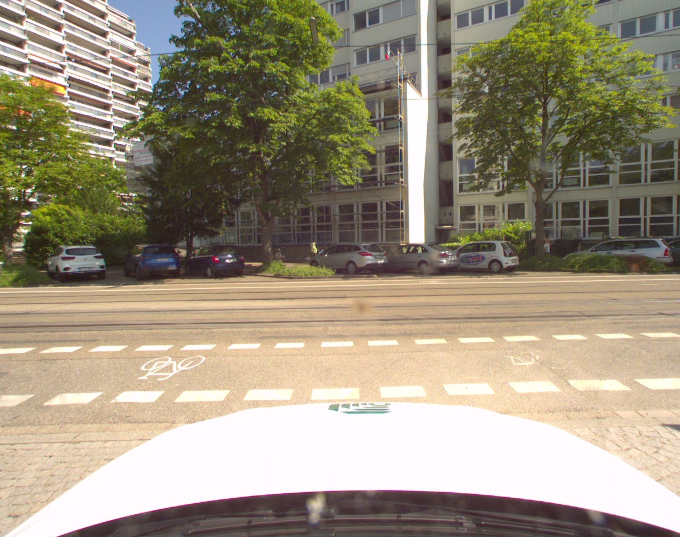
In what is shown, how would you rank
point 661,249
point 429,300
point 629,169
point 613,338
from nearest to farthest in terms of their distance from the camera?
point 613,338, point 429,300, point 661,249, point 629,169

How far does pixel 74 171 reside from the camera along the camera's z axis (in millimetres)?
19902

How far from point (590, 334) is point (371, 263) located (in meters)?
11.4

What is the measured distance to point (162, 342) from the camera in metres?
6.28

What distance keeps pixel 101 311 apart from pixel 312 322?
5536 mm

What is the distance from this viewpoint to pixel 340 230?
90.9ft

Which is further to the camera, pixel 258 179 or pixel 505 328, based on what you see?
pixel 258 179

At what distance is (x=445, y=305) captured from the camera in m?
8.68

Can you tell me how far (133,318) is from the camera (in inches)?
329

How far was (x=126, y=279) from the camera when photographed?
59.0 ft

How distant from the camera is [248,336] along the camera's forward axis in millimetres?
6524

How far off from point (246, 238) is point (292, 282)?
1883cm

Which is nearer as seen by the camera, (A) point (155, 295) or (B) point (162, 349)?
(B) point (162, 349)

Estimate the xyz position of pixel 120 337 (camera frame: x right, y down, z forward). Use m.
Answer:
(-3.77, 1.16, 6.79)

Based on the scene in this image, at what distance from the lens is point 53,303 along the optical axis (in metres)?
10.9

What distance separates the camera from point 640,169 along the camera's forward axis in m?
29.2

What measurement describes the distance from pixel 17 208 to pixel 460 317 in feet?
74.0

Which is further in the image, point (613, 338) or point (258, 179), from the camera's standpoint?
point (258, 179)

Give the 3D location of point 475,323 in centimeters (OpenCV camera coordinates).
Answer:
(244, 97, 684)

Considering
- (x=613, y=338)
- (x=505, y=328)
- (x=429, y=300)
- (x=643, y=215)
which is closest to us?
(x=613, y=338)

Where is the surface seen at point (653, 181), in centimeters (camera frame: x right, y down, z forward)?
(2290, -627, 2700)

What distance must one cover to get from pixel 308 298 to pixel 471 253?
33.7ft

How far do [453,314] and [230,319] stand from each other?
178 inches
